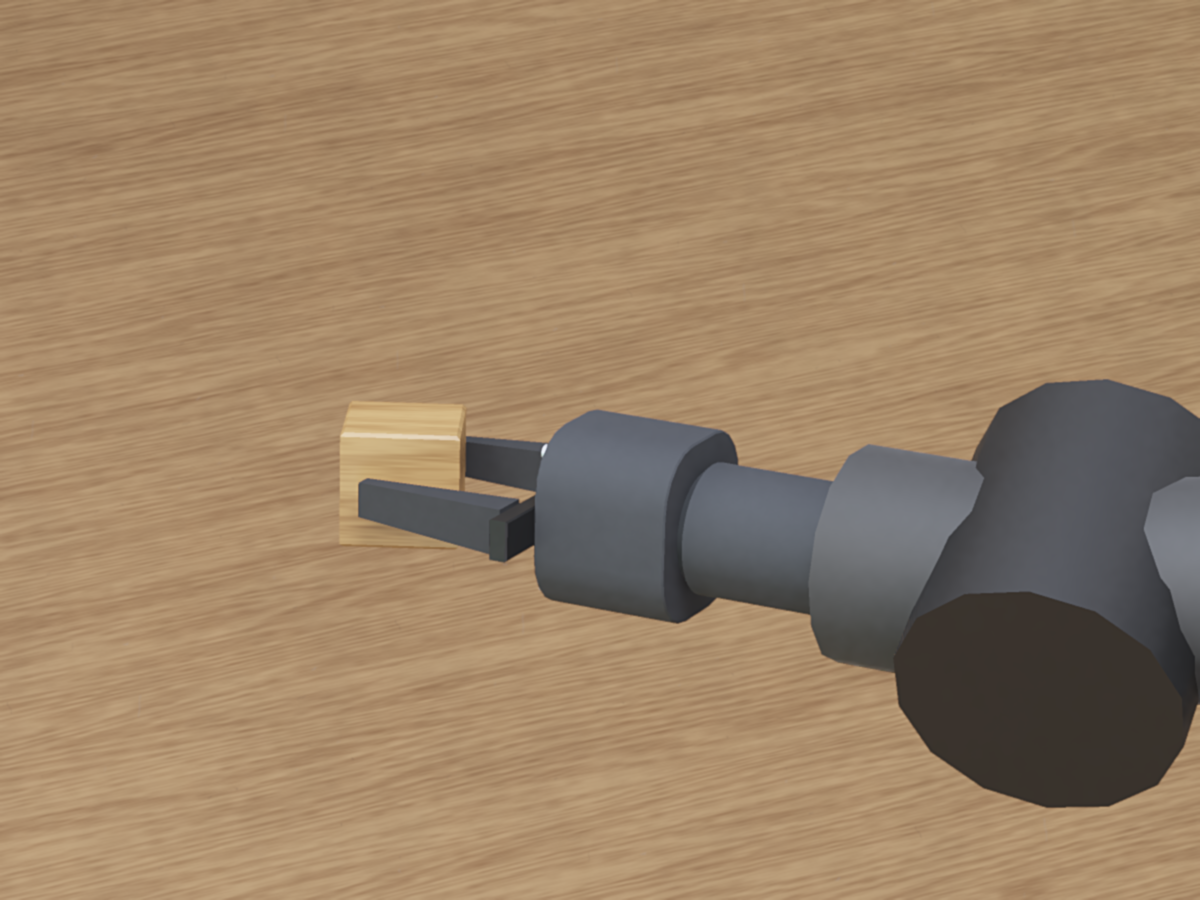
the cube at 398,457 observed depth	1.33 metres
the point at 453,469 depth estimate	1.33 metres
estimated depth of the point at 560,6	3.12 metres
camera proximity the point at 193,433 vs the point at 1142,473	The point at 1142,473
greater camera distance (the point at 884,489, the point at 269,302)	The point at 269,302
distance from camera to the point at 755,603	1.30 metres
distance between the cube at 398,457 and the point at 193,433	1.47 metres
